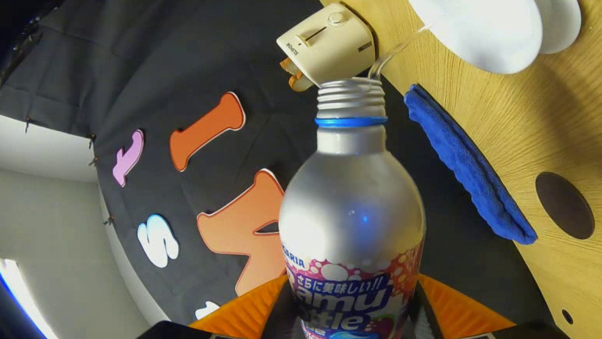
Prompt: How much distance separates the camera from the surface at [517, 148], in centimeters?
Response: 18.9 centimeters

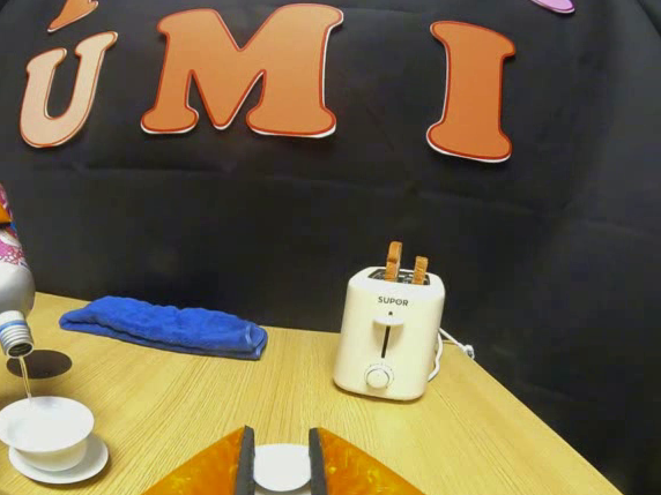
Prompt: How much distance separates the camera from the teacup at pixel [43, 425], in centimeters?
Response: 18.8 centimeters

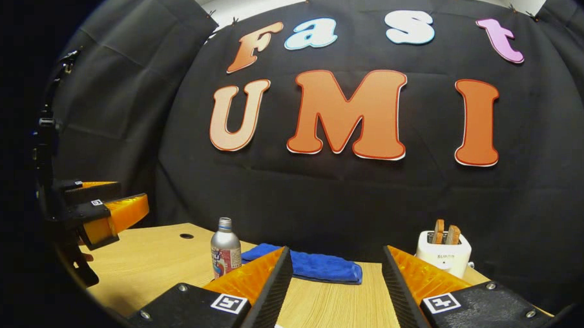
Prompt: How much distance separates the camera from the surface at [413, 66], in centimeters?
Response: 49.6 centimeters

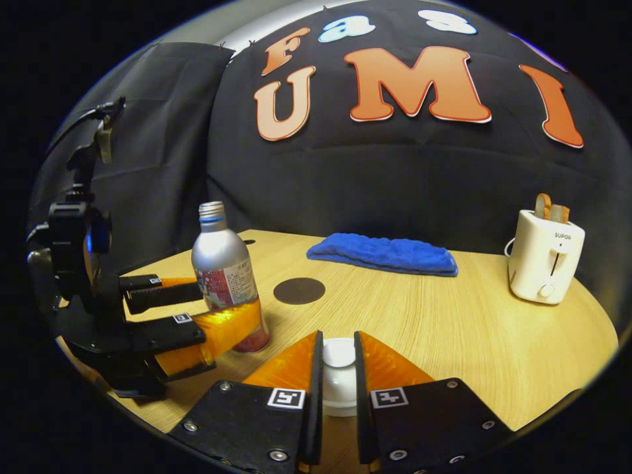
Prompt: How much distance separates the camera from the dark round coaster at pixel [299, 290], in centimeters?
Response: 38.8 centimeters

